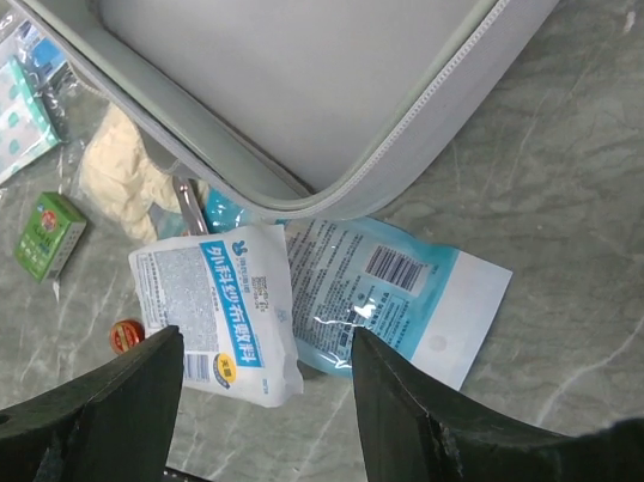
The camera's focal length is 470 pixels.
The fingertips would draw even with the small green box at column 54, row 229 after a forward move of 15 cm.
I need to move sideways to line up with the small green box, and the move is 16 cm left.
